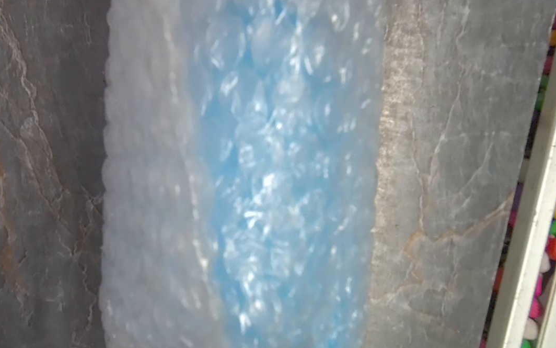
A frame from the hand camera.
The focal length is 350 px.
So how far away from us is the spot at pixel (548, 296) in this picture? Measure in centimeters. Answer: The camera is separated from the spot at pixel (548, 296) by 20.2 cm.
Estimate the camera's range to the spot at pixel (534, 167). Measure in centimeters. Answer: In camera coordinates, the spot at pixel (534, 167) has a depth of 20.0 cm.
please estimate depth for the spot at pixel (552, 89)
Measure in centimeters. Answer: The spot at pixel (552, 89) lies at roughly 20.0 cm from the camera.
What depth would a depth sensor at the camera report for the spot at pixel (85, 282)? Measure in centimeters. Answer: The distance between the lens and the spot at pixel (85, 282) is 16.4 cm.
What distance separates the spot at pixel (486, 222) from the spot at pixel (534, 167)? Measure in centimeters. Answer: Going straight from the spot at pixel (486, 222) to the spot at pixel (534, 167) covers 3.6 cm.
How much distance separates the camera from the spot at pixel (551, 52)? Measure in centimeters. Answer: The depth of the spot at pixel (551, 52) is 19.9 cm.
Tell me how far into the scene the spot at pixel (486, 222) sits, measured from the camera. Measure in centimeters. Answer: The depth of the spot at pixel (486, 222) is 19.1 cm.
Need depth of the spot at pixel (535, 74) from the camera. Measure in centimeters. Answer: The distance between the lens and the spot at pixel (535, 74) is 19.3 cm.
